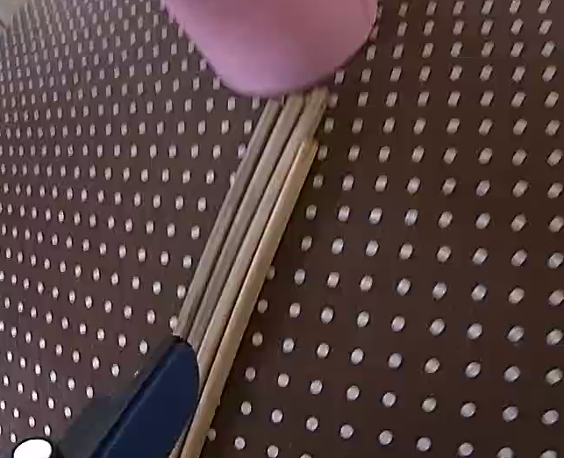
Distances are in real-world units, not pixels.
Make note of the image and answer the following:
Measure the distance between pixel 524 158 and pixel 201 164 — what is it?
0.411 feet

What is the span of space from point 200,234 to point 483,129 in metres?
0.111

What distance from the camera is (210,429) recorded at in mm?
175

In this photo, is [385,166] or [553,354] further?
[385,166]

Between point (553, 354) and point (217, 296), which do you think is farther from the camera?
point (217, 296)

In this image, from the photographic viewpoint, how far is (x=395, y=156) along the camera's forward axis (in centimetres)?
18.4

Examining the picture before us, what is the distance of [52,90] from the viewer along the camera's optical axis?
0.969ft

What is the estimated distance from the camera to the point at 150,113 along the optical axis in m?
0.246

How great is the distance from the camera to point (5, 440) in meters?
0.214

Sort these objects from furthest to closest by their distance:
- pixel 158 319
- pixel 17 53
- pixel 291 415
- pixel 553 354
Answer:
pixel 17 53 → pixel 158 319 → pixel 291 415 → pixel 553 354

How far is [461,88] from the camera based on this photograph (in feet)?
0.601

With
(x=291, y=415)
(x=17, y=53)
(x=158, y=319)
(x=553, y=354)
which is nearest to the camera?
(x=553, y=354)

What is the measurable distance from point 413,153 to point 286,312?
6.9 cm

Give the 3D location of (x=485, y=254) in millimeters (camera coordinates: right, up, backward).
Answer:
(62, -8, -159)

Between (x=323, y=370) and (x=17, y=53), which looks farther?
(x=17, y=53)

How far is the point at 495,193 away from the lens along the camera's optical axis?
0.163 meters

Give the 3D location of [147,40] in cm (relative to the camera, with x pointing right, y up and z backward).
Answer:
(-7.6, 9.8, -27.4)

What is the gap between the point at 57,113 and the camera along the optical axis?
0.283 metres

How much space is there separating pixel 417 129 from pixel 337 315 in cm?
7.1

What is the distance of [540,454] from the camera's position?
12.9 centimetres

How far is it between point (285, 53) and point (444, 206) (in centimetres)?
8.4

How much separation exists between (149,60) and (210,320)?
0.477ft

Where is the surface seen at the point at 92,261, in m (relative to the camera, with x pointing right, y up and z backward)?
(-0.083, -0.015, -0.226)
